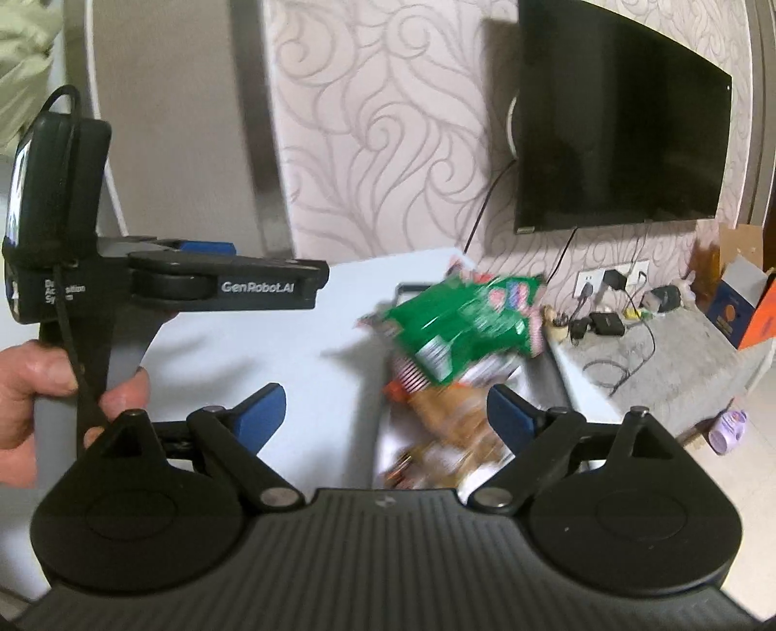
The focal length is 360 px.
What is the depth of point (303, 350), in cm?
42.9
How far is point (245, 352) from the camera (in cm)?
43.2
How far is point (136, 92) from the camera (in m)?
0.430
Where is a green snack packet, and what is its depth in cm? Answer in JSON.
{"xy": [461, 321], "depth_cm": 30.5}
